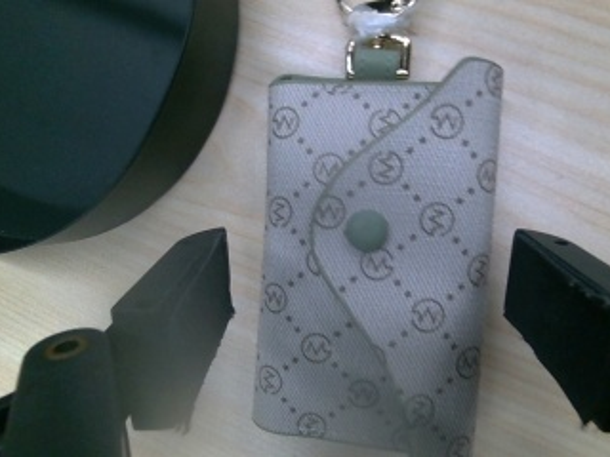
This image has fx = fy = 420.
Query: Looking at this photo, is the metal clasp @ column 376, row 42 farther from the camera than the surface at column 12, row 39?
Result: Nope.
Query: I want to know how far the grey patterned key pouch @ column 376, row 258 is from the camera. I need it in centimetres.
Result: 10.3
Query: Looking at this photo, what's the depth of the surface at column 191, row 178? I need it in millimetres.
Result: 140
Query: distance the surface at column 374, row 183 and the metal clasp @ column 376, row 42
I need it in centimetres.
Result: 4.3
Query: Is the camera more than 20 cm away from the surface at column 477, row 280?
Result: Nope.
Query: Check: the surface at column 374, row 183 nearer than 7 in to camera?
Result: Yep.
